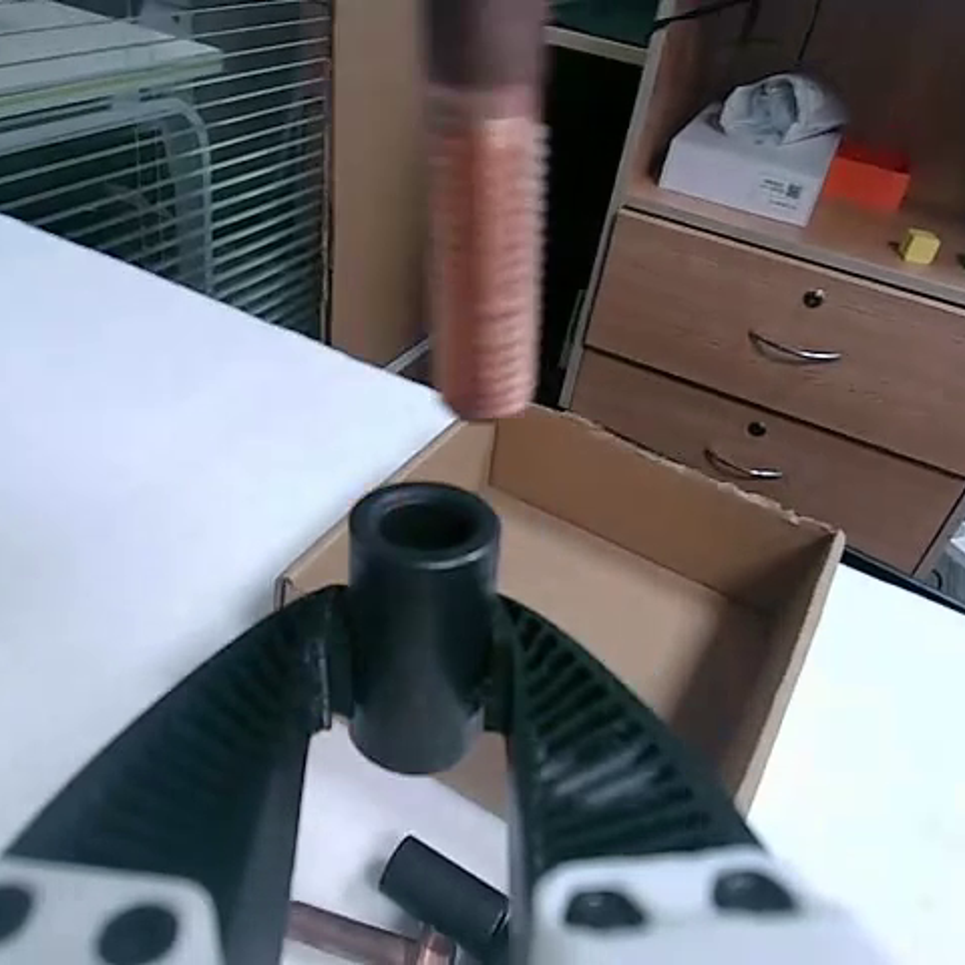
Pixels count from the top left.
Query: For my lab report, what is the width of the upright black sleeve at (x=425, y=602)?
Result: 0.019 m
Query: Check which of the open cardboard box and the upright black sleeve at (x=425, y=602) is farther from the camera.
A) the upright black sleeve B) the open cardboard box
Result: B
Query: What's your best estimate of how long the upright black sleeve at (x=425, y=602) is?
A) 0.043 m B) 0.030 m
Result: A
